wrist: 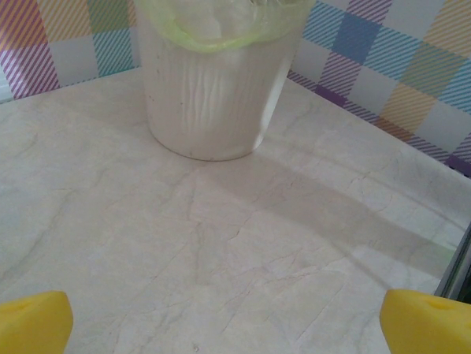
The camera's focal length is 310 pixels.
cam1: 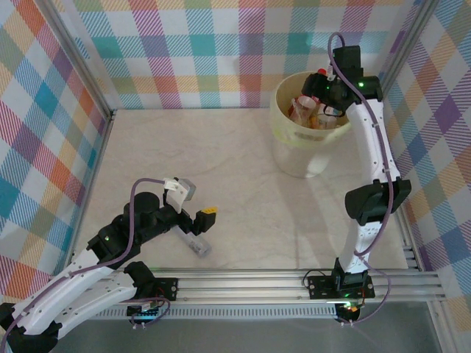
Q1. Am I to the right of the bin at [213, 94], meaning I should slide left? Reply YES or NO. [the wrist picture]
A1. YES

